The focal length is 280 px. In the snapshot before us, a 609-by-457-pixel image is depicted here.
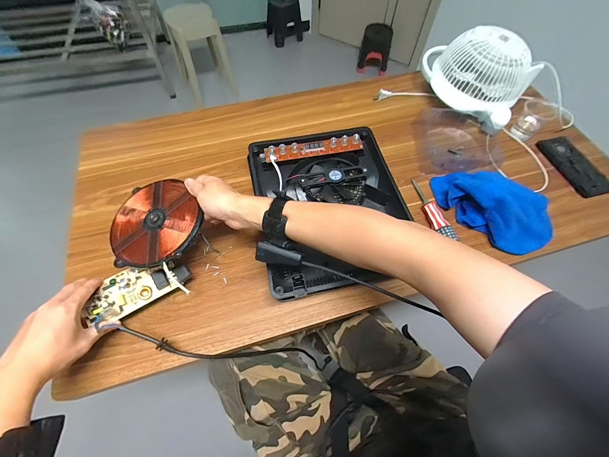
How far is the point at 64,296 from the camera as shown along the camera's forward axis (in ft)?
1.27

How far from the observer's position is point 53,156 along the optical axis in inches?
76.82

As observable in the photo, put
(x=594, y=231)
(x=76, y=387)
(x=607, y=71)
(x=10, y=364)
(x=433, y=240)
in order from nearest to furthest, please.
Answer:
(x=433, y=240)
(x=10, y=364)
(x=76, y=387)
(x=607, y=71)
(x=594, y=231)

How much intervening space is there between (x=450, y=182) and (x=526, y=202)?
0.446ft

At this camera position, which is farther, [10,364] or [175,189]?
[175,189]

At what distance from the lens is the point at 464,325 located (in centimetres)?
25.6

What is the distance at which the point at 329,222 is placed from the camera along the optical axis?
33.6cm

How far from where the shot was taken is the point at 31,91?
1.79 m

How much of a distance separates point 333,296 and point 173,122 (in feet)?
1.92

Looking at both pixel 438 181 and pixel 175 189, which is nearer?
pixel 175 189

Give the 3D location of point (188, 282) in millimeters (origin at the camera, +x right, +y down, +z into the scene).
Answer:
(-210, 97, 505)

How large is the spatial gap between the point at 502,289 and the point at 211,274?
437mm

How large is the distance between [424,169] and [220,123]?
1.702ft

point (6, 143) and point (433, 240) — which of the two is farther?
point (6, 143)

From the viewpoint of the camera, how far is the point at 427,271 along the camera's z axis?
0.28m

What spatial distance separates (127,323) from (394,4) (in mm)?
2767

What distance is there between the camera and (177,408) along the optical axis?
1.01 meters

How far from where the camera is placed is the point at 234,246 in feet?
1.77

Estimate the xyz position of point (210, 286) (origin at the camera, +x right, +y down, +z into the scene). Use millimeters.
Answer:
(-169, 104, 501)

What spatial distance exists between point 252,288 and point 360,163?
1.171ft

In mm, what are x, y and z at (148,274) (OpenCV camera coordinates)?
(-264, 77, 471)

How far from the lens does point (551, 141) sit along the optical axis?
25.33 inches

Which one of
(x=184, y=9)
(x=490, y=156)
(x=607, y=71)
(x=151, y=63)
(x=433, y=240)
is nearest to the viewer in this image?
(x=433, y=240)
